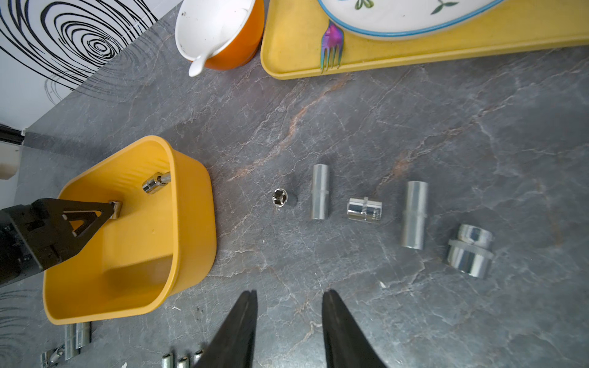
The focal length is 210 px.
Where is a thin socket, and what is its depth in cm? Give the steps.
Pixel: (320, 182)
Endpoints: (319, 219), (320, 164)
Size in the image = √((320 - 319)² + (219 - 164)²) = 55 px
True size ≈ 4.7 cm
Distance = focal length × true size / size in the image = 210 × 4.7 / 55 = 17.9 cm
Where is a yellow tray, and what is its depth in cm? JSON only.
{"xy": [526, 24], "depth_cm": 15.4}
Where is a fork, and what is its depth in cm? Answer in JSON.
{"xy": [332, 41], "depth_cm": 21.7}
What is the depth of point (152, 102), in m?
0.345
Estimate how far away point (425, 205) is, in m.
0.155
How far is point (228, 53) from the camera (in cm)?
21.9
